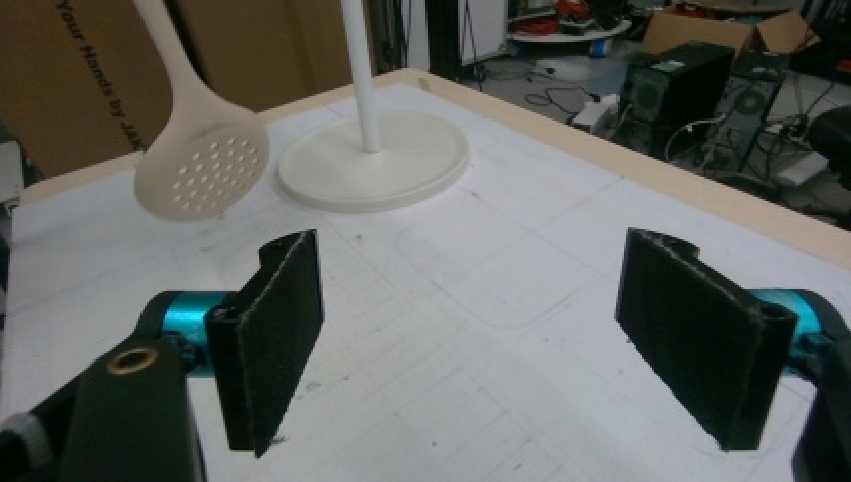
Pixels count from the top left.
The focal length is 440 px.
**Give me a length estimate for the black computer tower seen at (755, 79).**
42.9 cm

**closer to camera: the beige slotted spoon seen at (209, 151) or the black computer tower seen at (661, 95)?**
the beige slotted spoon

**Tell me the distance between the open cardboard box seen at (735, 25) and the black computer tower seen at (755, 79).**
103.7 cm

